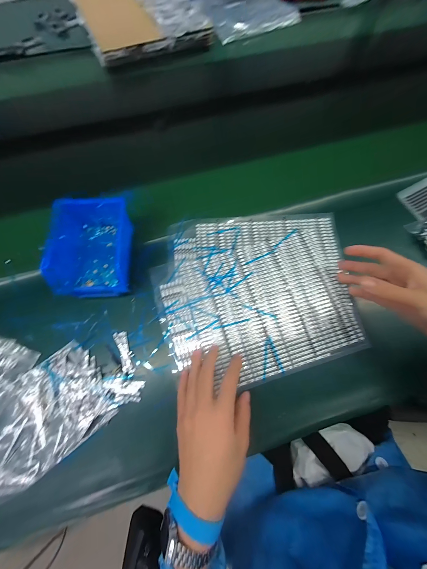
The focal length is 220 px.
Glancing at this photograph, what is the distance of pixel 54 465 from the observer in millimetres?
298

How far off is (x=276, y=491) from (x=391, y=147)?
1.022m

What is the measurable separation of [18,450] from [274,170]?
25.94 inches

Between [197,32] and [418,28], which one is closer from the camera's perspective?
[197,32]

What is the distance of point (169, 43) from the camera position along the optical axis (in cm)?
58.2

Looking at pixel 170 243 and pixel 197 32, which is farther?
pixel 197 32

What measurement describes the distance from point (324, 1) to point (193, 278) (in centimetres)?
96.9

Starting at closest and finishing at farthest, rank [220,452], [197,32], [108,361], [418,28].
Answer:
[220,452] → [108,361] → [197,32] → [418,28]

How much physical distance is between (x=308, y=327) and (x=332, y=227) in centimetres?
19.3

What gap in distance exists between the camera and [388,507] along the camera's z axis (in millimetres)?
274

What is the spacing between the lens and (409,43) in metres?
1.053

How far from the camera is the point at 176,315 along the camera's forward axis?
1.188ft

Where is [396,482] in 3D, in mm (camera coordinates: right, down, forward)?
(257, 278, 315)

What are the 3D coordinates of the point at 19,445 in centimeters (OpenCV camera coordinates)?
(-26.4, 21.9, 30.6)

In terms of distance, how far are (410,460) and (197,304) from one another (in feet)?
4.122

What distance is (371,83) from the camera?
1.214 metres

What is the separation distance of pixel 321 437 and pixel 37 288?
21.95 inches

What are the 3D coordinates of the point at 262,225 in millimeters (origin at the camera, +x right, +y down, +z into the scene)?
(92, -110, 417)

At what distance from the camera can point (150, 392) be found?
33.3 centimetres

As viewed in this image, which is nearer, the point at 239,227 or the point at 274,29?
the point at 239,227

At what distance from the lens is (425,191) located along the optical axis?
0.432 metres

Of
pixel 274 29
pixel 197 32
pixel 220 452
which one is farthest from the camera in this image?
pixel 274 29

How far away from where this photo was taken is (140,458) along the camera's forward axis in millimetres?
311
